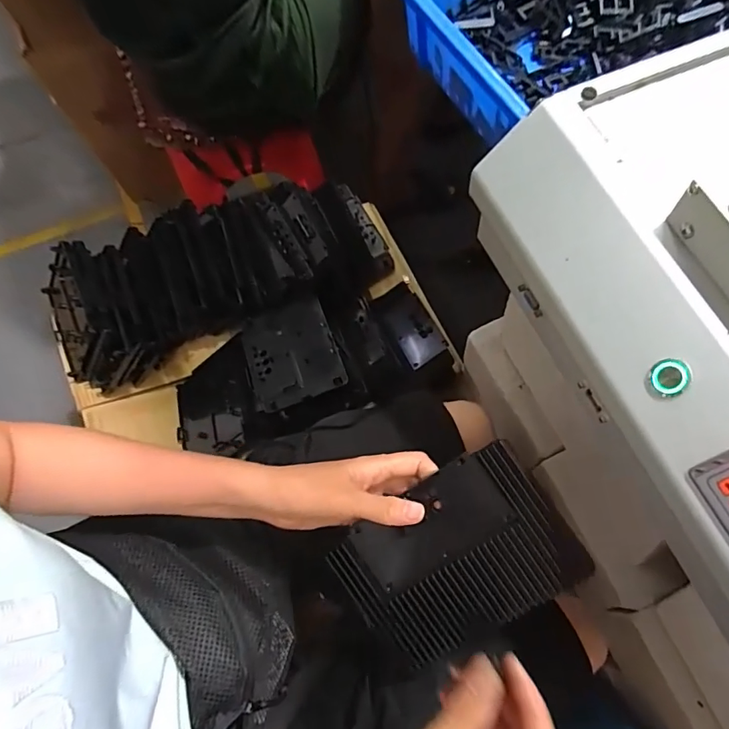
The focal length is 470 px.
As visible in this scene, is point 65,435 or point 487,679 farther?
point 65,435

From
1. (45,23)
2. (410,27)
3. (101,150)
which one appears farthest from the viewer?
(101,150)

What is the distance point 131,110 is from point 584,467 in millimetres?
1351

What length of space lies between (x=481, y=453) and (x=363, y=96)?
1.021 meters

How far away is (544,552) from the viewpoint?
335 mm

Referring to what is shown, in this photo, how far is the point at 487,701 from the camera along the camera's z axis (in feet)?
0.771

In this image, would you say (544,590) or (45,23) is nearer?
(544,590)

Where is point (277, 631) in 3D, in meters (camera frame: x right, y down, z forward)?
(-0.078, 0.249, 0.422)

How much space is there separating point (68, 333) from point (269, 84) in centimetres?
53.0

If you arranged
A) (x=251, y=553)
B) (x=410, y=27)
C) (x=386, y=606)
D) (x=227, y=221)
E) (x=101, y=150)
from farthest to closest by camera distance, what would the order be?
(x=101, y=150)
(x=227, y=221)
(x=410, y=27)
(x=251, y=553)
(x=386, y=606)

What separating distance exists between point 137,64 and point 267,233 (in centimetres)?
35.3

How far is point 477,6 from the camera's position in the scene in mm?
560

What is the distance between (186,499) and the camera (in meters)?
0.391

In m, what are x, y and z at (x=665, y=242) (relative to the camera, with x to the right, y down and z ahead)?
(0.174, -0.068, 0.260)

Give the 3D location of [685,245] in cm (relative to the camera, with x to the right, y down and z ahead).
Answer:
(18.3, -6.5, 25.5)

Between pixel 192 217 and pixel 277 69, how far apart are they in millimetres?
288

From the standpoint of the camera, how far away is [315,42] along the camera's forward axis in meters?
0.897

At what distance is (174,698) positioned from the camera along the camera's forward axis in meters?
0.331

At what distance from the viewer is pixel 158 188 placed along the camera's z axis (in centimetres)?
152.7

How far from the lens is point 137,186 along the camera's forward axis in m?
1.531

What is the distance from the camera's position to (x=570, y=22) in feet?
1.742

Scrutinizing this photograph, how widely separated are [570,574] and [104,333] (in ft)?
2.295

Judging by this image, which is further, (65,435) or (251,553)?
(251,553)
